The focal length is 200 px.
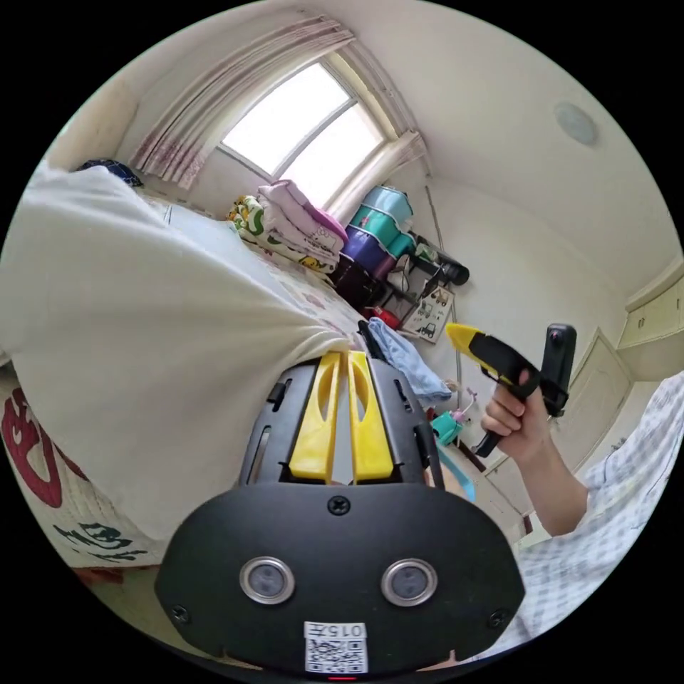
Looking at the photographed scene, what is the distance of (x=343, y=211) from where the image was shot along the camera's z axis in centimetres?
223.7

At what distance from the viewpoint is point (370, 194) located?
2231 mm

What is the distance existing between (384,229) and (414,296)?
982 millimetres

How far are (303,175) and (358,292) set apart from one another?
1.741m

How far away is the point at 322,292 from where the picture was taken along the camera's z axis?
1.488 meters

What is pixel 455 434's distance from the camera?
6.277 feet

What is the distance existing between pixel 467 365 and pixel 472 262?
148.7 centimetres

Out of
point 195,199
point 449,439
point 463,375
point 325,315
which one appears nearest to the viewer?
point 325,315

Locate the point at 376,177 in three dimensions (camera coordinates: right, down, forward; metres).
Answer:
(0.447, -2.310, 2.106)

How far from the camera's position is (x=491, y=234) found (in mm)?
2238

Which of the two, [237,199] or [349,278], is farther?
[349,278]

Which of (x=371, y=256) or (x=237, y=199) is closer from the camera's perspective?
(x=237, y=199)

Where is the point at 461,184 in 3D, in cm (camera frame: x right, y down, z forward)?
(212.0, -294.3, 249.2)

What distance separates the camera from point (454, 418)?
1967 mm

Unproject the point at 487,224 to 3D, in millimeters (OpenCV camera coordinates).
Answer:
(2234, -1917, 2264)

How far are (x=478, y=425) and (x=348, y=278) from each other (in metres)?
2.481

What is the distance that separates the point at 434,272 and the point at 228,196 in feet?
8.567

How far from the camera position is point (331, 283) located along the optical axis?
2134 millimetres

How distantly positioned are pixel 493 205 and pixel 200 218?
3.908 metres

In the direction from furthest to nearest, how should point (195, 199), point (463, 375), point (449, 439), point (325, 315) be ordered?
point (463, 375)
point (449, 439)
point (195, 199)
point (325, 315)

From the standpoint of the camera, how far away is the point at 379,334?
100.6 centimetres

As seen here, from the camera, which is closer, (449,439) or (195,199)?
(195,199)

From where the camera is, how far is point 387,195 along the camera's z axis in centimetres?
209.6
